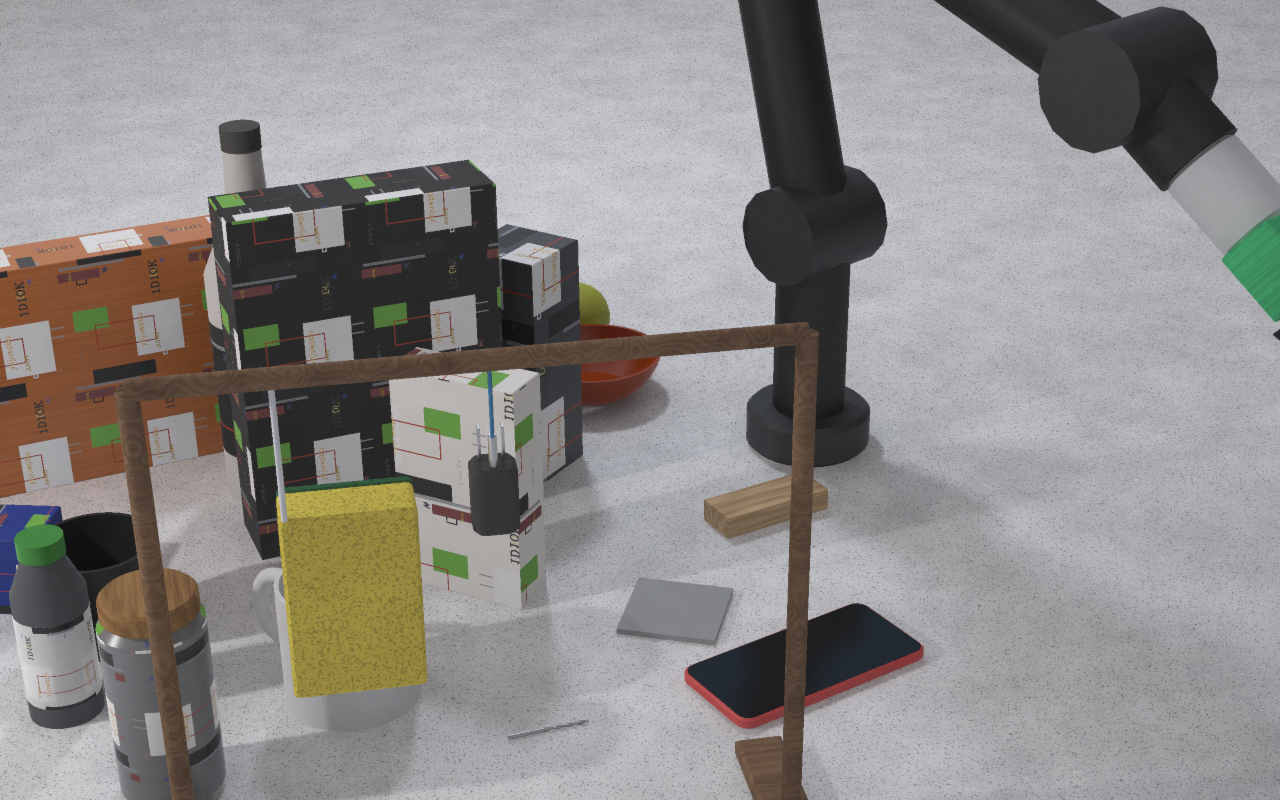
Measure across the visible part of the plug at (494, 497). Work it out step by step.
Real size ≈ 5.3 cm
Endpoints: (491, 438), (496, 534)
Apparent size = √((496 - 491)² + (534 - 438)²) = 96 px
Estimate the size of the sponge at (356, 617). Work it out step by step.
Real size ≈ 11.6 cm
Endpoints: (344, 482), (363, 690)
Apparent size = √((363 - 344)² + (690 - 482)²) = 209 px
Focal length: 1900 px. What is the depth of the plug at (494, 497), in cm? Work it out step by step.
Depth = focal length × real size / apparent size = 1900 × 5.3 / 96 = 104.9 cm
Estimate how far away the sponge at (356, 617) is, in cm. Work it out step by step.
Depth = focal length × real size / apparent size = 1900 × 11.6 / 209 = 105.5 cm
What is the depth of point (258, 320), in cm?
134.6
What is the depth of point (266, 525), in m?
1.415
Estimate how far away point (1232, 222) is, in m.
1.174
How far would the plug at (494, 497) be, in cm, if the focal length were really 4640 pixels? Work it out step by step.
Depth = focal length × real size / apparent size = 4640 × 5.3 / 96 = 256.2 cm
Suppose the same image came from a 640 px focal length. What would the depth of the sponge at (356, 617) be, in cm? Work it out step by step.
Depth = focal length × real size / apparent size = 640 × 11.6 / 209 = 35.5 cm
